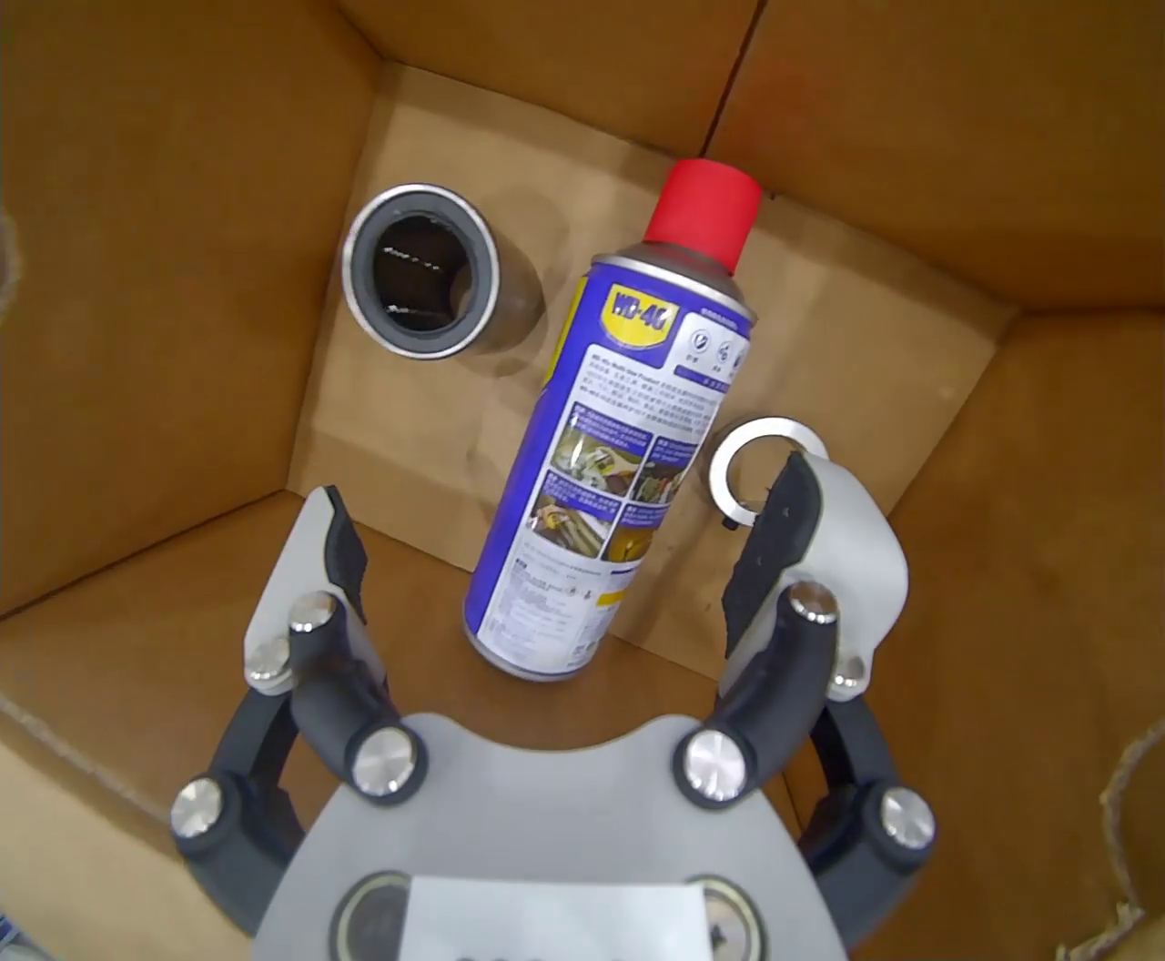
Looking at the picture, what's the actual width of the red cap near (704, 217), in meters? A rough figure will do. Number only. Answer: 0.03
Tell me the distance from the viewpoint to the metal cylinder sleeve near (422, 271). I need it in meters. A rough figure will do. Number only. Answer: 0.16
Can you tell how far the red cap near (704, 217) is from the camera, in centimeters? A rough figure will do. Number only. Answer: 14
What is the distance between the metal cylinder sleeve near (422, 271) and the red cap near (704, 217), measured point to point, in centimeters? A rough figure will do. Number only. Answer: 10
